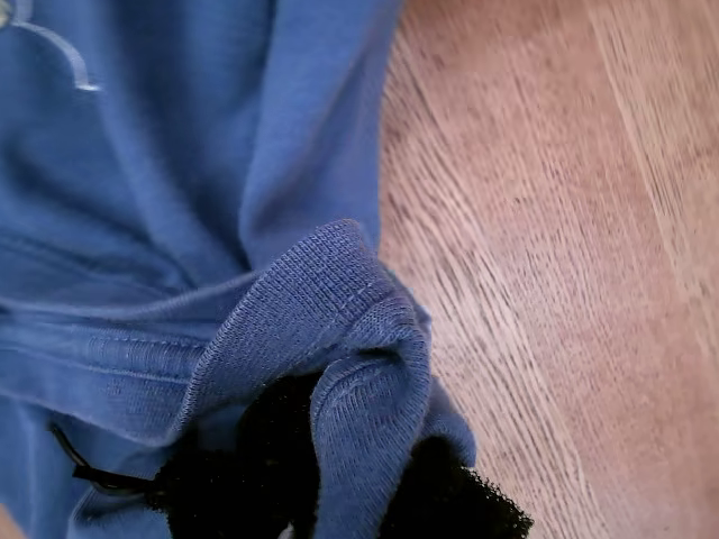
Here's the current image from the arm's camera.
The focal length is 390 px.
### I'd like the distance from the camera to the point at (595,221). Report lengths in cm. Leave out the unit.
16.9

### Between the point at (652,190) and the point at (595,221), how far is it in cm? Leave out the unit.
2.8

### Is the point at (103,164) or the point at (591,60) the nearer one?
point at (103,164)

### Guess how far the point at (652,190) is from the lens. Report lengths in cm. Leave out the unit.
16.9

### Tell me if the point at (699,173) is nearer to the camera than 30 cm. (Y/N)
Y

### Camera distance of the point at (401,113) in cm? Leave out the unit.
15.9

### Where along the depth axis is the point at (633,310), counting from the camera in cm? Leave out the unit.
17.7

